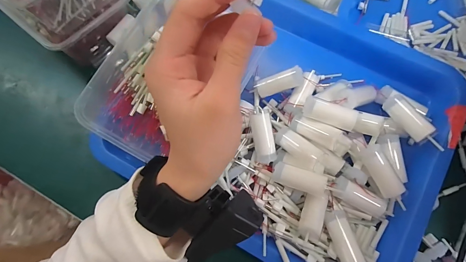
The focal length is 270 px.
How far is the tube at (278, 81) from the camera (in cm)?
29.0
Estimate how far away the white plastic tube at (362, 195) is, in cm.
26.5
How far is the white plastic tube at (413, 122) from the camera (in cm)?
26.8
